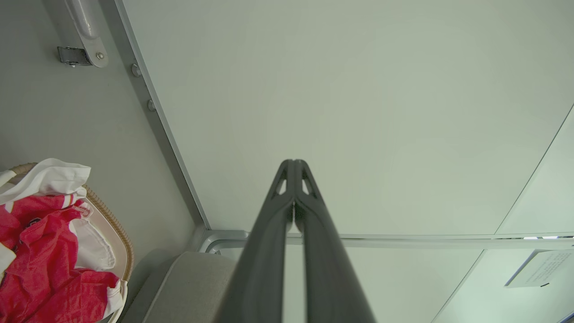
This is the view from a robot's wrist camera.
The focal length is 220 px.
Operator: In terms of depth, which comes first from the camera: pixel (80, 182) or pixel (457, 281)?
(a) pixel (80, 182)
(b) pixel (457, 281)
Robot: (a)
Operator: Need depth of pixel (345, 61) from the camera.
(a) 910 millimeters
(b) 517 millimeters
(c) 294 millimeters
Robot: (b)
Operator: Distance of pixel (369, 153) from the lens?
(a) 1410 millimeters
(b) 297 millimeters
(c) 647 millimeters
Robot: (c)
